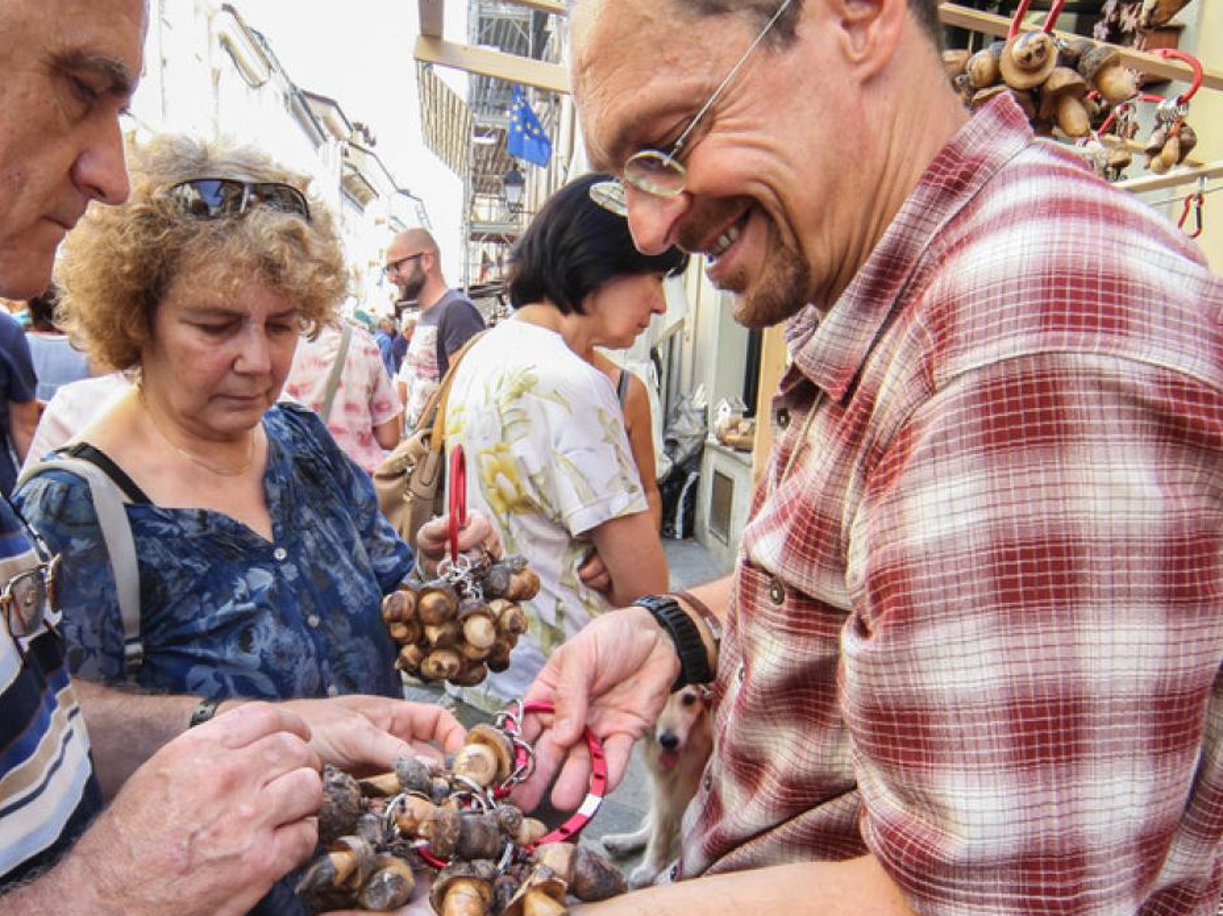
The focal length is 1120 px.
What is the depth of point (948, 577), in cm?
47.1
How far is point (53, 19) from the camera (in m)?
0.54
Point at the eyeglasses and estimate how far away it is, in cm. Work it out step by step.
Position in the image: (236, 199)
Edges: (166, 196), (306, 202)
Size in pixels = √((306 - 166)² + (202 - 196)²) = 140 px
True size ≈ 11.7 cm
Distance = focal length × true size / size in pixels = 1120 × 11.7 / 140 = 93.6 cm
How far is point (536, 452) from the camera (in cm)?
119.3
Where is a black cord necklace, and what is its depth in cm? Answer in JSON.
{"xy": [12, 592], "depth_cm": 57.9}
